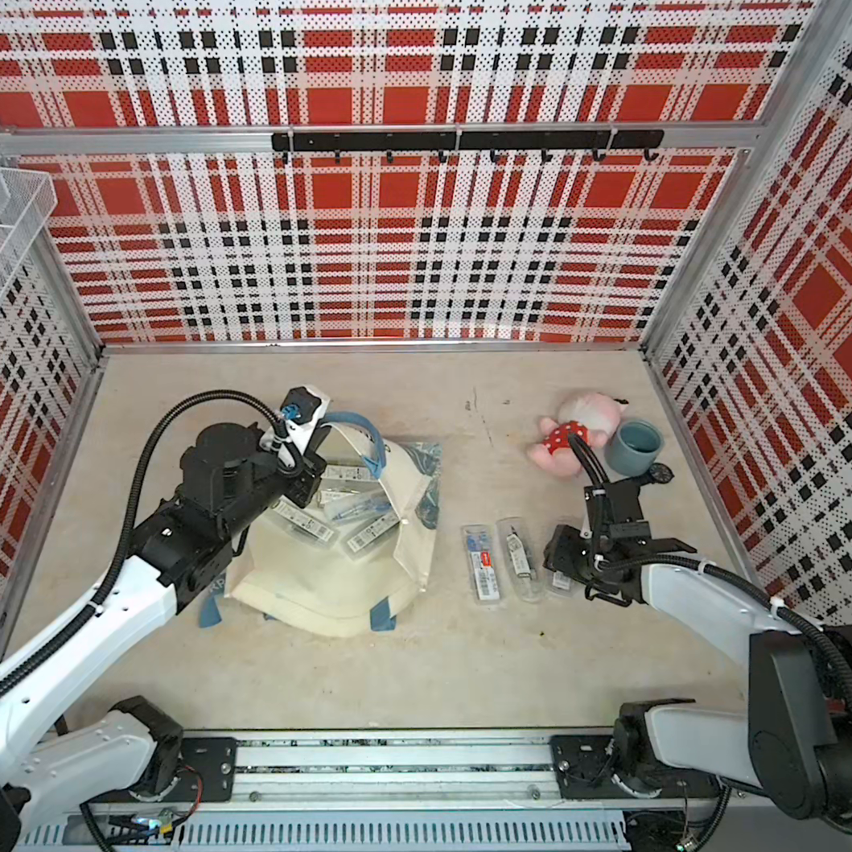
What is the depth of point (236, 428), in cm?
58.0
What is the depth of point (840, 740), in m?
0.419
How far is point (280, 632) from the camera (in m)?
0.858
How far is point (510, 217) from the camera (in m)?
1.062
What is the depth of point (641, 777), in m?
0.690
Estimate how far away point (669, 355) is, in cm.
121.7
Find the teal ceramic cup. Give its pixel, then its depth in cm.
(638, 443), 103.3 cm
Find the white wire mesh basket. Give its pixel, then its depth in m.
(2, 227), 0.792 m
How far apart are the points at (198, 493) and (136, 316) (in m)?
0.787
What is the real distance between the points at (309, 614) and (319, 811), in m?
0.231
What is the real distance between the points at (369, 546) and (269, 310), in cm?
55.9
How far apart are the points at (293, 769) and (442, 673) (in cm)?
23.4
